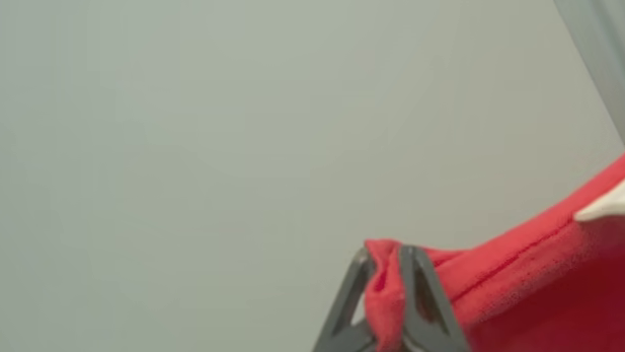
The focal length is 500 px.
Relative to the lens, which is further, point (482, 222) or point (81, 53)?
point (81, 53)

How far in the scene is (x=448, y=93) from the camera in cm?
41.0

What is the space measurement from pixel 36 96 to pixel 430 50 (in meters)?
0.322

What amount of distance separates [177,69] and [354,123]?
0.492 ft

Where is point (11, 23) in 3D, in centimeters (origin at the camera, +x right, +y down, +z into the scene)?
(-24.0, -12.1, 43.7)

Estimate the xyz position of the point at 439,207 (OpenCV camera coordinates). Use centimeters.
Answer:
(10.6, 2.4, 39.8)

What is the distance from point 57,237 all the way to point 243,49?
0.214m

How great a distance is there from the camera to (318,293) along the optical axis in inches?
15.66

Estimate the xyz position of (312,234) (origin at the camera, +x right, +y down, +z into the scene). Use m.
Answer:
(0.001, 0.047, 0.405)

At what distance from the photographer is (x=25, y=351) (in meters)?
0.410

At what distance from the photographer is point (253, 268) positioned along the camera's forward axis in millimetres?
405

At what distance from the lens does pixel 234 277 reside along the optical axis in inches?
15.97

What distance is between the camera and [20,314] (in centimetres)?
41.3

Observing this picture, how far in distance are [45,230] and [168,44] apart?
181 mm

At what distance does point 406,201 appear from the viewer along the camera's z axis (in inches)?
15.79

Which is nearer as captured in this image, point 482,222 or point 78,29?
point 482,222

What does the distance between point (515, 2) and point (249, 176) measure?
0.874ft

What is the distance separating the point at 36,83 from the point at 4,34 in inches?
1.87

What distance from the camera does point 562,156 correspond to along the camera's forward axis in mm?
396

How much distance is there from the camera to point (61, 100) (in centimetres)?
42.9
